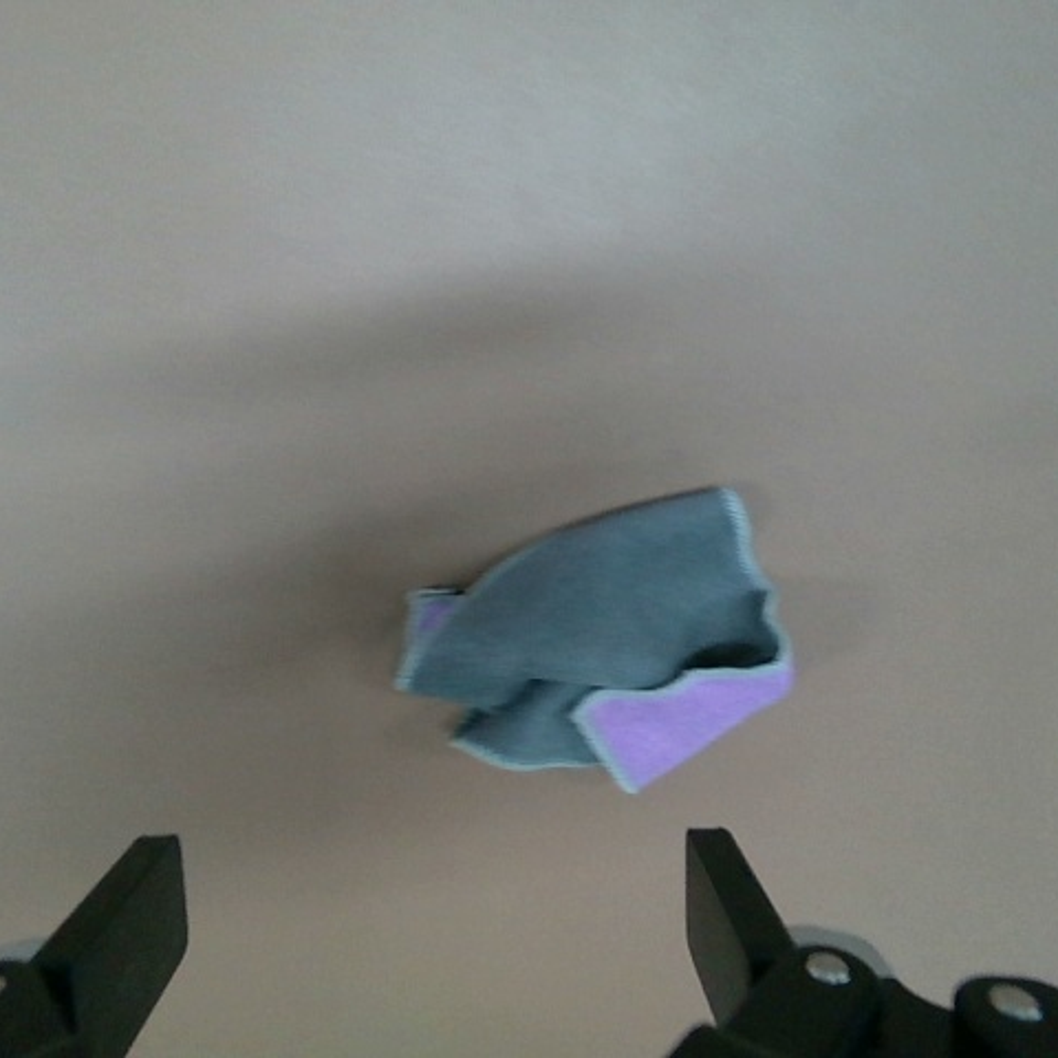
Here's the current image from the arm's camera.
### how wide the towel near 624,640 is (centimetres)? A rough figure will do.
15

